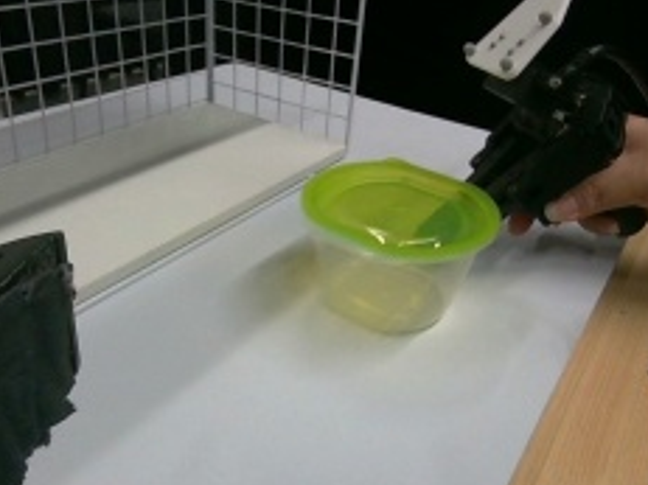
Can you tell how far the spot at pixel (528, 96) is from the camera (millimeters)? I'd estimate 340 mm.
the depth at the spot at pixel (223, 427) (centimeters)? 26.1 cm.
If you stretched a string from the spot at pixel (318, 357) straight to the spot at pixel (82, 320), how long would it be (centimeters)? It comes to 12.3 cm.
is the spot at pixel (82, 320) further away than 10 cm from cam yes
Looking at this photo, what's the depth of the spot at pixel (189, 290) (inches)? 13.6 in.
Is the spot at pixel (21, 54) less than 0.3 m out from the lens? no
